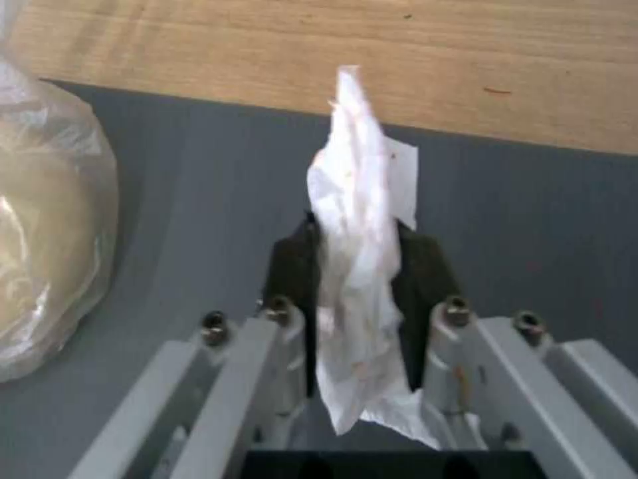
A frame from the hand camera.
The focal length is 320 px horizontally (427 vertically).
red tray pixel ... No red tray in this image.
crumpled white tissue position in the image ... (x=358, y=267)
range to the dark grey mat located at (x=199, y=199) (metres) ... 0.134
